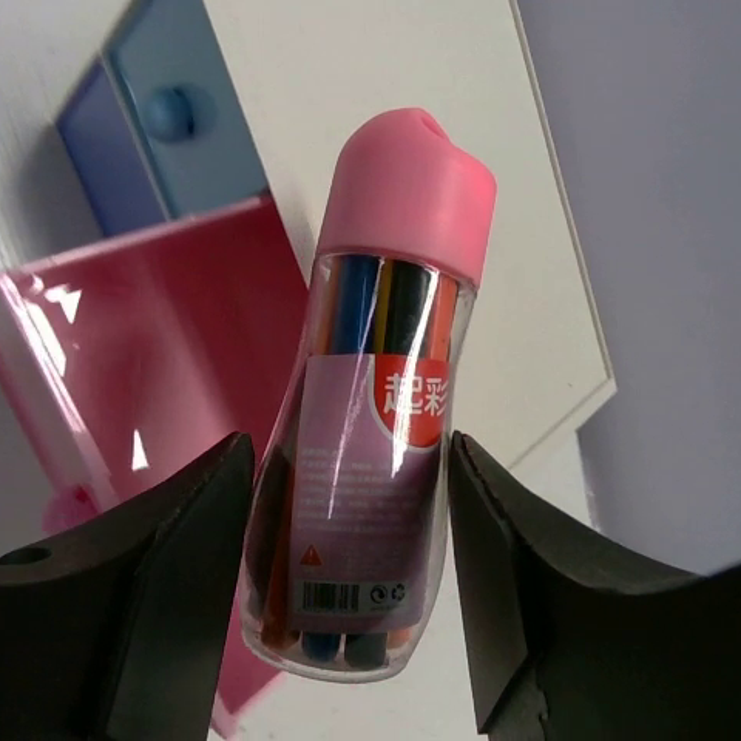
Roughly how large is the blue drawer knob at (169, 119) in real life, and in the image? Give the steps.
Physical size ≈ 1.8 cm
Edges: (169, 88), (169, 142)
Apparent size = 142 − 88 = 54 px
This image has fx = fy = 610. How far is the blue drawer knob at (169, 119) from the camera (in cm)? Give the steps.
Depth = focal length × physical size / apparent size = 610 × 1.8 / 54 = 20.3 cm
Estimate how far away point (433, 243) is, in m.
0.133
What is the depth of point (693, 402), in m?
0.541
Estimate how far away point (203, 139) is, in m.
0.213
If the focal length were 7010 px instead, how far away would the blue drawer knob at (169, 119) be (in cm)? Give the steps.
Depth = focal length × physical size / apparent size = 7010 × 1.8 / 54 = 233.7 cm
